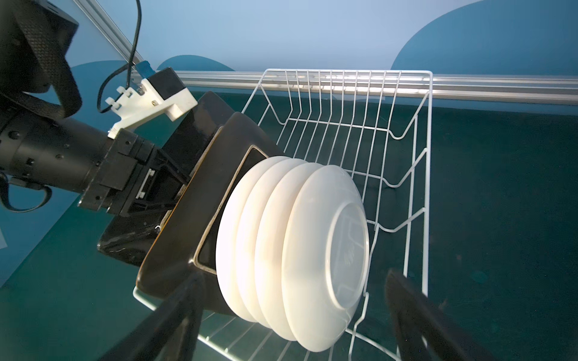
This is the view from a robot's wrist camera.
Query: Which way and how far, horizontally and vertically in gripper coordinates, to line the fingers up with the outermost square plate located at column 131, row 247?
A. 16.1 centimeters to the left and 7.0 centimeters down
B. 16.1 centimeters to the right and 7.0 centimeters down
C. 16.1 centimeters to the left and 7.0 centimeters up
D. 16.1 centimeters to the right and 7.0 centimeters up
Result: A
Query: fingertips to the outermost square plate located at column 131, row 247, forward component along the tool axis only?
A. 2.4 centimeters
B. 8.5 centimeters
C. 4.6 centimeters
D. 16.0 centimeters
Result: B
